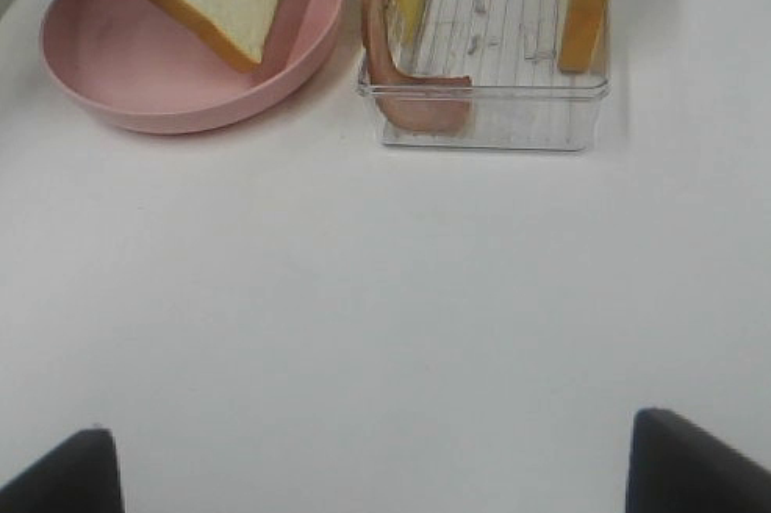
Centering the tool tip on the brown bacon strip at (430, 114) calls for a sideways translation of 0.04 m right.
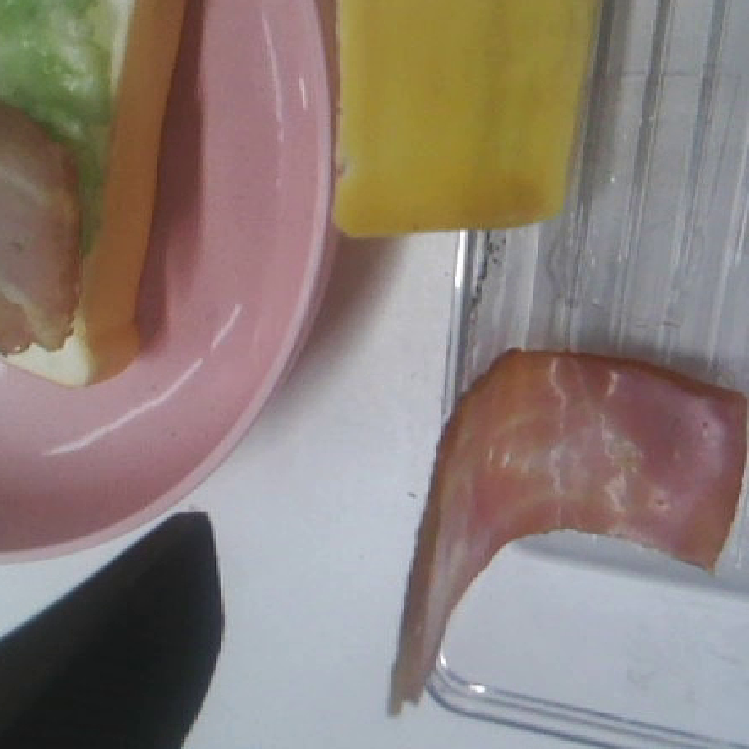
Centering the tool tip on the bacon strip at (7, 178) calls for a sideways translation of 0.09 m left.
